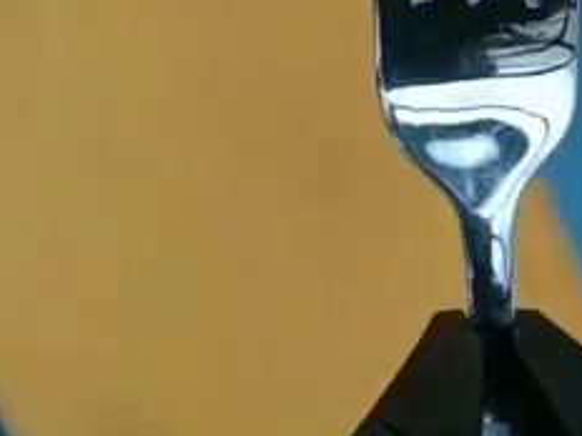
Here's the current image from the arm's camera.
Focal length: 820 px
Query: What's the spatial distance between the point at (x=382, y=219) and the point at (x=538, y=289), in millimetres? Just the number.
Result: 47
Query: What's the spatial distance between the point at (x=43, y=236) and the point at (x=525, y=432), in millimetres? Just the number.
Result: 105
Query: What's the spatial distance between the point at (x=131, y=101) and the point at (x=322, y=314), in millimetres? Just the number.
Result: 58
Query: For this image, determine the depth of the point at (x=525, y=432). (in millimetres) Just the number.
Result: 84
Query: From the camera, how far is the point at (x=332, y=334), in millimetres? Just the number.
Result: 174
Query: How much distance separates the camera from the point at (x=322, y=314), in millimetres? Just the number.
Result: 173
